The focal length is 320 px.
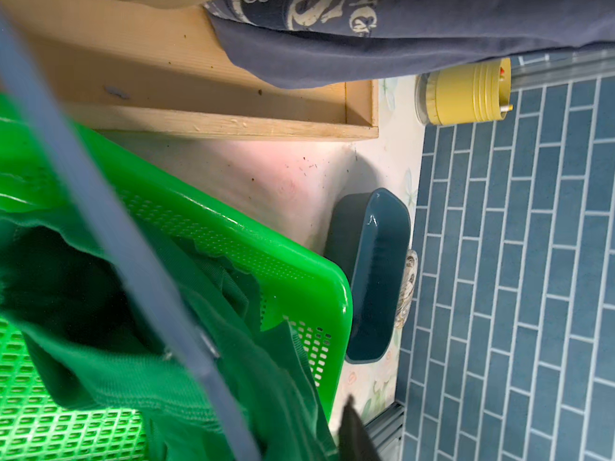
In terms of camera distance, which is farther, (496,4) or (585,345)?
(585,345)

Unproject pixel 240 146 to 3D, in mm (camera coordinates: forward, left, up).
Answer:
(341, 73, 84)

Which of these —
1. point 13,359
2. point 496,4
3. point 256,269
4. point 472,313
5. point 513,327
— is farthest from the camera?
point 472,313

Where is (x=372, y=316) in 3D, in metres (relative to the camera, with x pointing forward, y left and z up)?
(0.556, -0.113, -0.141)

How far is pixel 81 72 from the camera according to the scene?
228mm

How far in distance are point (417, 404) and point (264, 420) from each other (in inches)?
32.96

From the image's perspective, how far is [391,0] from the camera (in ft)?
0.657

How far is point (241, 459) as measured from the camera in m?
0.069

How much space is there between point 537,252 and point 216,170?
662 millimetres

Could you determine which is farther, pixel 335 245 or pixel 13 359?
pixel 335 245

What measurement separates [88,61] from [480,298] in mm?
773

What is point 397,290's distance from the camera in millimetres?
547

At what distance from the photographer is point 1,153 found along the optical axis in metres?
0.165

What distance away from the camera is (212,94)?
1.009 ft

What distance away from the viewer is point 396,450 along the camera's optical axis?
0.786m

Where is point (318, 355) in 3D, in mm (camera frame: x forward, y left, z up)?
(364, -12, -135)

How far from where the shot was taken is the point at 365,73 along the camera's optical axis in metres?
0.254

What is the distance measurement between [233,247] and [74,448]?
0.624 ft

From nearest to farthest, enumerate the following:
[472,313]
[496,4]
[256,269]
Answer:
[496,4] < [256,269] < [472,313]

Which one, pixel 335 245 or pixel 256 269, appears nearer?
pixel 256 269

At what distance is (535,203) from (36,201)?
2.601 feet

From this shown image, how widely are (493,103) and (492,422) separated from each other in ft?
2.027

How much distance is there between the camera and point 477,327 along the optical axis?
71.3 centimetres
